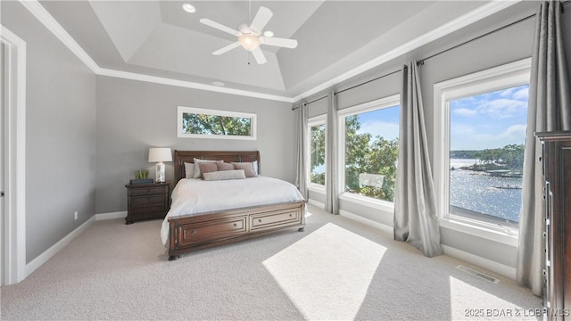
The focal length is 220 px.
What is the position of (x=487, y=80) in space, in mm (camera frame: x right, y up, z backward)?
(2221, 877, -2393)

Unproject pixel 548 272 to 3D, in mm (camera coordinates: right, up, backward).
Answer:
(1496, -637, -1239)

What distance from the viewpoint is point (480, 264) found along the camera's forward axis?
2.42 meters

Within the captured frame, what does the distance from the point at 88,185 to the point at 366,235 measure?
4.71 metres

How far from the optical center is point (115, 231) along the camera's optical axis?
350cm

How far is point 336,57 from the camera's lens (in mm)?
3512

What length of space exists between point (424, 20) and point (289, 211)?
300cm

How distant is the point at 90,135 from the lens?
12.6 ft

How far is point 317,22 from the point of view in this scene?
328 centimetres

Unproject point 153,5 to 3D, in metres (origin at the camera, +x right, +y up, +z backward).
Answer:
(-1.85, 2.18, -3.06)

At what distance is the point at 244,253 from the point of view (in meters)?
2.75

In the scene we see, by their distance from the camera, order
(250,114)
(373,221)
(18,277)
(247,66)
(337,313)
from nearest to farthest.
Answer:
(337,313) < (18,277) < (373,221) < (247,66) < (250,114)

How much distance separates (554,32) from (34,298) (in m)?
4.98

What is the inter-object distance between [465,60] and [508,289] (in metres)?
2.42

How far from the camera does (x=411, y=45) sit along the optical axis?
296 centimetres

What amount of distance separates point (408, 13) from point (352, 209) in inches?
123

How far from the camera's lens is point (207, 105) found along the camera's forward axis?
16.4 feet

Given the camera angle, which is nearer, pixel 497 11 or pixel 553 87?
pixel 553 87

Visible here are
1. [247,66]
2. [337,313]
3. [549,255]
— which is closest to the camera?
[549,255]

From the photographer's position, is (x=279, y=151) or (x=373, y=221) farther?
(x=279, y=151)

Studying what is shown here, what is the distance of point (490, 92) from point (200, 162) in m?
4.62

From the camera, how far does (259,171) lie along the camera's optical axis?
5.48m

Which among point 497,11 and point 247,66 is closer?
point 497,11
